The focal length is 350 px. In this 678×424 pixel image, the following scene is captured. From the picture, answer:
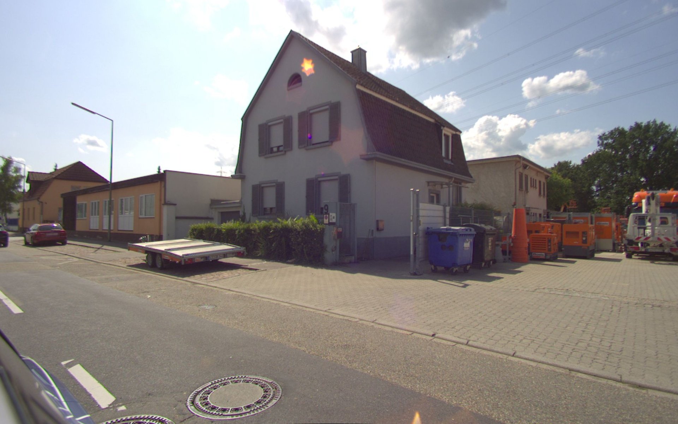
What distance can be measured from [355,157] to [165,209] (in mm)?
11728

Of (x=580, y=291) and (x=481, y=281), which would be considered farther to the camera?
(x=481, y=281)

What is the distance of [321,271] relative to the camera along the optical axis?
11.6 metres

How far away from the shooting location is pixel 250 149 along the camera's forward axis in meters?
19.3

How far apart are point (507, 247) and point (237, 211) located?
13595mm

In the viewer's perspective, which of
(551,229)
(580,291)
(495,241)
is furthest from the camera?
(551,229)

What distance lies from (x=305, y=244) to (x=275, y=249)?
1.55 metres

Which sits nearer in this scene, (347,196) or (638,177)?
(347,196)

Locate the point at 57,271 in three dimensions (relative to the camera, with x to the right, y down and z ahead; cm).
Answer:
(-1135, 240, 1444)

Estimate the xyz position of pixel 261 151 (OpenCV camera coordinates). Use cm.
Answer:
(-379, -301, 1847)

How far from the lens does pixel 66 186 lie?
4051 cm

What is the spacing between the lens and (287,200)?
673 inches

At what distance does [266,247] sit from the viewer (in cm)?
1333

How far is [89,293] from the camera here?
30.3ft

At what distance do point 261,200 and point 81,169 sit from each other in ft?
119

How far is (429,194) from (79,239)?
29241mm

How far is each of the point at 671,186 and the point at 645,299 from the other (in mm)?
87448

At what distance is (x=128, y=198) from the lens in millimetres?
23181

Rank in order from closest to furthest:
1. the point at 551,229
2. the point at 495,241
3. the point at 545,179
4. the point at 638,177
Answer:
the point at 495,241
the point at 551,229
the point at 545,179
the point at 638,177

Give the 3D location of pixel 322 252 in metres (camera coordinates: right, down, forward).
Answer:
(-0.36, 1.33, 11.62)

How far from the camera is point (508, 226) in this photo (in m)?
17.2

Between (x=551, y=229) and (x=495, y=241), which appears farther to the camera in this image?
(x=551, y=229)

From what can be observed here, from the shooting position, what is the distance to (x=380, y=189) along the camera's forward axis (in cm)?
1419
